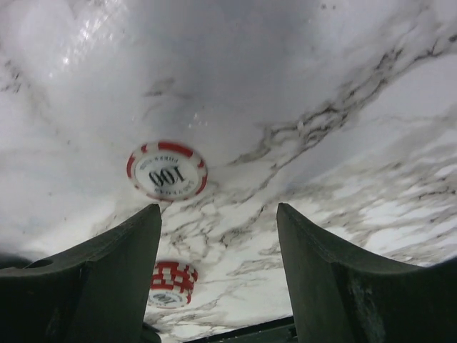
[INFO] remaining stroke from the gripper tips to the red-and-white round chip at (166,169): 12 mm
